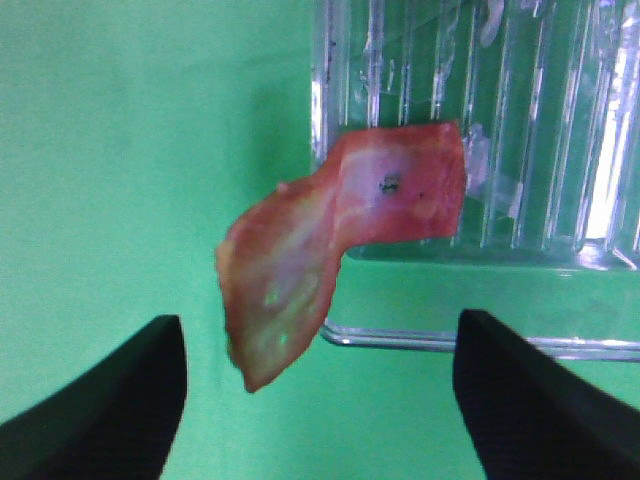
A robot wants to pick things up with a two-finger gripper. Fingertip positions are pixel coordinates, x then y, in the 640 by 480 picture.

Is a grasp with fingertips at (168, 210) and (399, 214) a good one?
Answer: Yes

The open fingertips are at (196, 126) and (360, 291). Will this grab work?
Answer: No

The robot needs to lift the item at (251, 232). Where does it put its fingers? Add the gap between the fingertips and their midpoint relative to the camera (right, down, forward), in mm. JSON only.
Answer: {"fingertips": [[207, 245], [359, 258]], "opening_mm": 40, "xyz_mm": [-9, 9, 128]}

